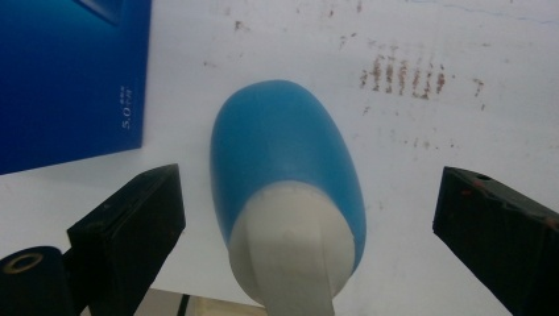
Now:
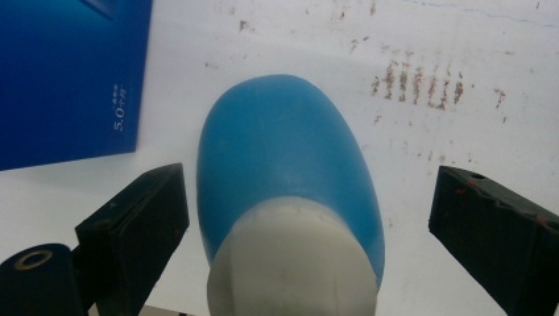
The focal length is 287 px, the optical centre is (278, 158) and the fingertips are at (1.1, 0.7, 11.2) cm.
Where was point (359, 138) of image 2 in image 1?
[350, 128]
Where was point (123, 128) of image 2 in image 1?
[130, 126]
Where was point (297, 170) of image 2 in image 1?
[293, 160]
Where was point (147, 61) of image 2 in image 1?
[148, 61]
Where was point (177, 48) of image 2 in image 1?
[176, 48]
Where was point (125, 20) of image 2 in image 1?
[129, 26]
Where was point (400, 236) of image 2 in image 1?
[389, 217]
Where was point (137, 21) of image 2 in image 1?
[139, 25]
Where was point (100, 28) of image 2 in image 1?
[106, 33]
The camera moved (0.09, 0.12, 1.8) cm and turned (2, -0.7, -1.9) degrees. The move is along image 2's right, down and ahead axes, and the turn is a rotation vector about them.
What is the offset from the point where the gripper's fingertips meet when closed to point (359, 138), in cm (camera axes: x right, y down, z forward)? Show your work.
In image 1: (350, 128)
Lens distortion: small
Without the rotation = (350, 128) rotated by (-2, 0.7, 1.9) degrees = (354, 140)
Disparity in x = 354 - 359 = -5 px, too small to triangulate
Depth ≈ 23.4 cm
Right of the camera = (x - centre x) × depth / focal length = (359 - 278) × 23.4 / 287 = 6.6 cm
Down from the camera = (y - centre y) × depth / focal length = (138 - 158) × 23.4 / 287 = -1.6 cm
Offset = (right, down, depth) - fingertips = (6.6, -1.6, 23.4) - (1.1, 0.7, 11.2) = (5.5, -2.3, 12.2) cm
Between the fingers? no
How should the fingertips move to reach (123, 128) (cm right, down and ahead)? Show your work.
In image 1: (130, 126)
Lens distortion: small
Without the rotation = (130, 126) rotated by (-2, 0.7, 1.9) degrees = (136, 131)
Disparity in x = 136 - 123 = 13 px
Pixels from centre = 136 - 278 = -142 px
Depth = (focal length × move right - pixels from centre × move ahead) / disparity = (287 × 0.09 - (-142) × 1.8) / 13 = (25.83 - (-255.6)) / 13 = 281.43 / 13 = 21.6 cm
Right of the camera = (x - centre x) × depth / focal length = (123 - 278) × 21.6 / 287 = -11.7 cm
Down from the camera = (y - centre y) × depth / focal length = (128 - 158) × 21.6 / 287 = -2.3 cm
Offset = (right, down, depth) - fingertips = (-11.7, -2.3, 21.6) - (1.1, 0.7, 11.2) = (-12.8, -3.0, 10.4) cm
Between the fingers? no
